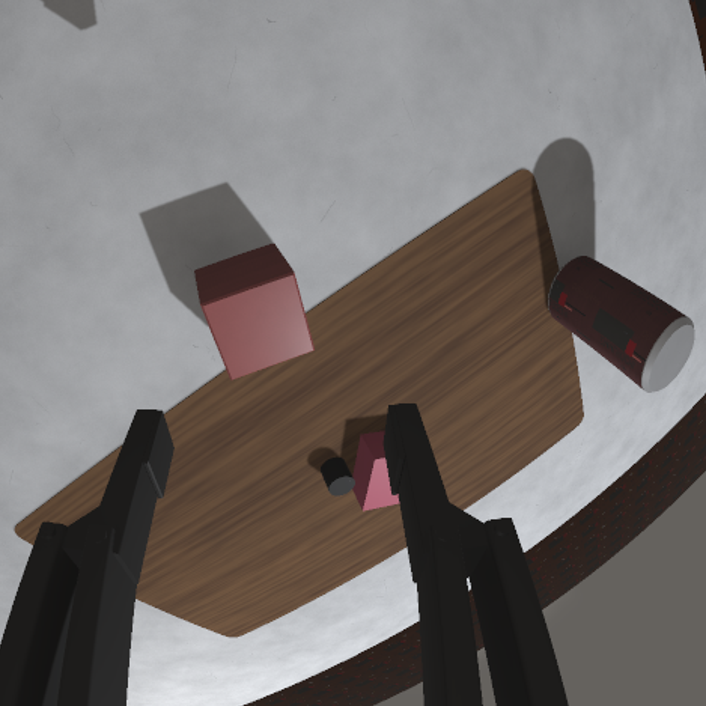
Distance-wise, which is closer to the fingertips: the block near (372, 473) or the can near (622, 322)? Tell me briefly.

The block.

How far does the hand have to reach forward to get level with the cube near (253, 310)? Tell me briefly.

0.108 meters forward.

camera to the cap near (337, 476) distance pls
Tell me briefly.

Looks like 0.379 meters.

